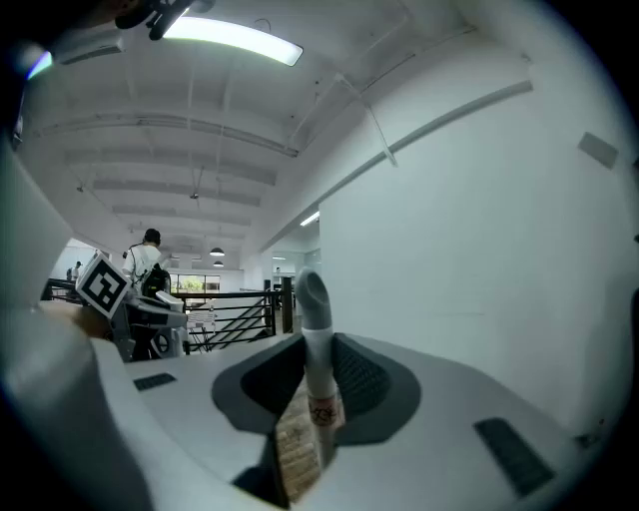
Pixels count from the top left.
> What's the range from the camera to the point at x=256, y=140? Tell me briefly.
It's roughly 1.96 m from the lens.
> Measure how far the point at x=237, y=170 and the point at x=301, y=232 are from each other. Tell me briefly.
Looks like 2.92 m.
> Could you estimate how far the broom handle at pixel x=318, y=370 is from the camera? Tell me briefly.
About 0.10 m from the camera.
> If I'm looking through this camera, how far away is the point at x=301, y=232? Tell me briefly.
5.32 m or so.
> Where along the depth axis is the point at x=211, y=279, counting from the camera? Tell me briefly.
Approximately 6.07 m.
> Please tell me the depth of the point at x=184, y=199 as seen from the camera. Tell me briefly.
The camera is 3.34 m from the point at x=184, y=199.
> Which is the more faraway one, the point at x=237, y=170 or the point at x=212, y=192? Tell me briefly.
The point at x=212, y=192 is deeper.
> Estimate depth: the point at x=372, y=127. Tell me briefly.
Roughly 1.13 m from the viewpoint.
